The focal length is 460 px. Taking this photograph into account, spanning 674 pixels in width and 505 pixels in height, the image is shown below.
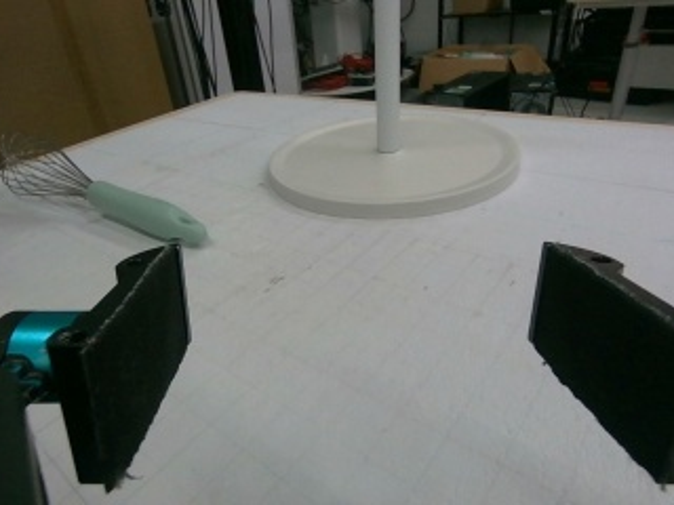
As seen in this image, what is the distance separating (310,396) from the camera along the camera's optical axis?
190 mm

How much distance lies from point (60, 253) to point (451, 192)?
0.279m

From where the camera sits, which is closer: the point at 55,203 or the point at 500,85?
the point at 55,203

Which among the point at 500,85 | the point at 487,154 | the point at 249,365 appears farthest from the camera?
the point at 500,85

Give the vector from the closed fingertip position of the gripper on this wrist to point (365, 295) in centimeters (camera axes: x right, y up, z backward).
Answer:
(1.2, -1.6, -13.2)

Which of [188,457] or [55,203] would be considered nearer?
[188,457]

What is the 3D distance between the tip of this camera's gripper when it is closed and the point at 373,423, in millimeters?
88

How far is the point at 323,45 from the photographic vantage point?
10.175 feet

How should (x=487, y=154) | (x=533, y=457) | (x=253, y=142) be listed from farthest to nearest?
(x=253, y=142)
(x=487, y=154)
(x=533, y=457)

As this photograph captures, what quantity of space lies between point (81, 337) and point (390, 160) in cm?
33.2

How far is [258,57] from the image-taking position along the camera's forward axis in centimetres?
146.8

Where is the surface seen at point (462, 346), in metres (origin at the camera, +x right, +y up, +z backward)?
(0.056, -0.042, -0.208)

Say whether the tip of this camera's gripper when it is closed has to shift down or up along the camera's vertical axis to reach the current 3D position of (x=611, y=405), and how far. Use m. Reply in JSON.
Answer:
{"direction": "down", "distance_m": 0.021}

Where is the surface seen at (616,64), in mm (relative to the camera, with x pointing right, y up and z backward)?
(1429, 969, -2418)

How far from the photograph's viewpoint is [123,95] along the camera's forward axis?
77.70 inches

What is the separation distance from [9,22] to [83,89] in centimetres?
32.9

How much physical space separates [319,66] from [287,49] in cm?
84.6

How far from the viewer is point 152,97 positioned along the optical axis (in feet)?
6.814

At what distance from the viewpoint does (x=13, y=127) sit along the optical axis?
1700 mm

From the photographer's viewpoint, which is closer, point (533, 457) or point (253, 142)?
point (533, 457)

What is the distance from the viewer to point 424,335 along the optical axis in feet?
0.707

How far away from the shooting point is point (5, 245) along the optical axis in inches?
13.17

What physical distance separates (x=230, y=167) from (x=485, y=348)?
30.6 centimetres

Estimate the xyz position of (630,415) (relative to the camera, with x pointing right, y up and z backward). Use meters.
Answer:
(0.050, -0.028, -0.080)

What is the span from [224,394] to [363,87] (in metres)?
2.763

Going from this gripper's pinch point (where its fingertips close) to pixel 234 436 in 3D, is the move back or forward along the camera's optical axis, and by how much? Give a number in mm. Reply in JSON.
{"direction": "forward", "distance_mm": 63}

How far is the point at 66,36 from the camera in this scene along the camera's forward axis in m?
1.737
